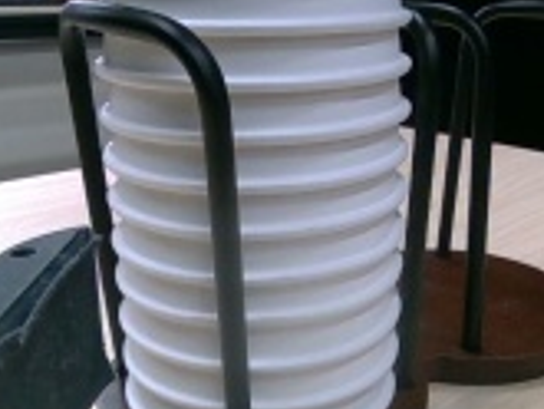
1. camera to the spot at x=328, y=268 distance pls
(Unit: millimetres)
181
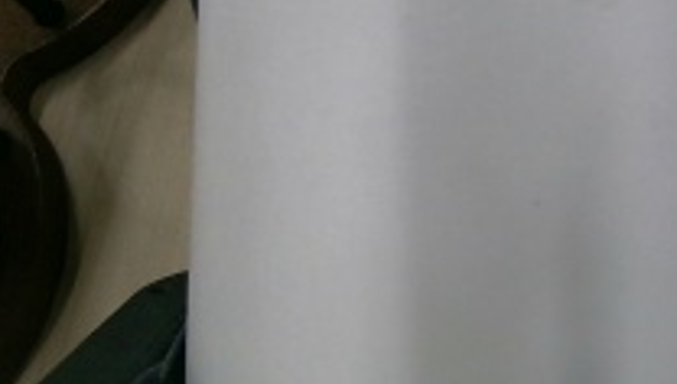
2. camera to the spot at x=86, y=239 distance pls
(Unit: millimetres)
174
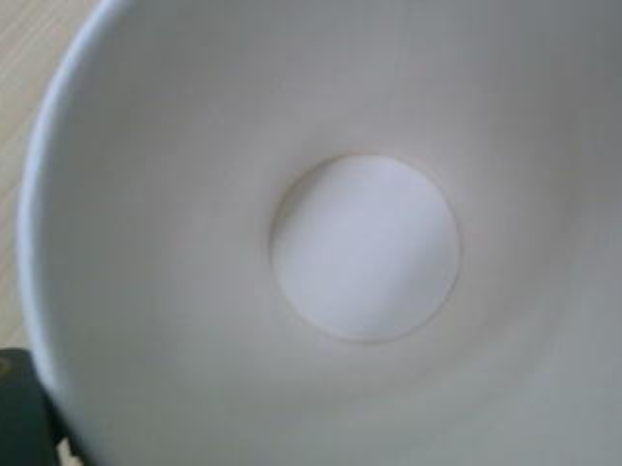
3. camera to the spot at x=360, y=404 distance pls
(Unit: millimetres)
106
